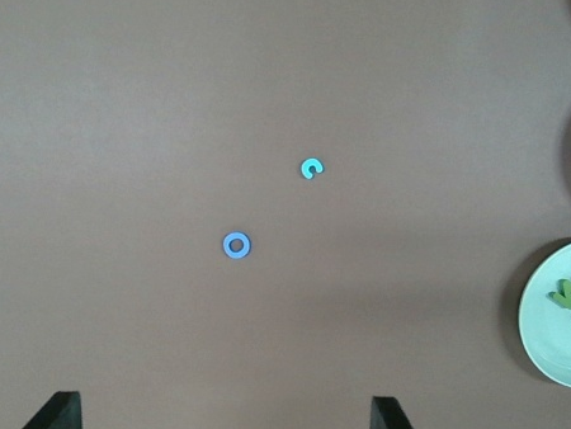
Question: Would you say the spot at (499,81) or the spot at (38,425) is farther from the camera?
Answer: I'd go with the spot at (499,81).

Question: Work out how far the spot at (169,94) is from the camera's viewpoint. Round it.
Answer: About 0.60 m from the camera.

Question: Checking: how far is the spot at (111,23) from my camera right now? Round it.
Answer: Looks like 0.58 m.

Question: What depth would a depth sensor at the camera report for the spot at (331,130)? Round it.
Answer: It's about 0.61 m away.

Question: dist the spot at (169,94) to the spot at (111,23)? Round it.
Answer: That's roughly 0.11 m.

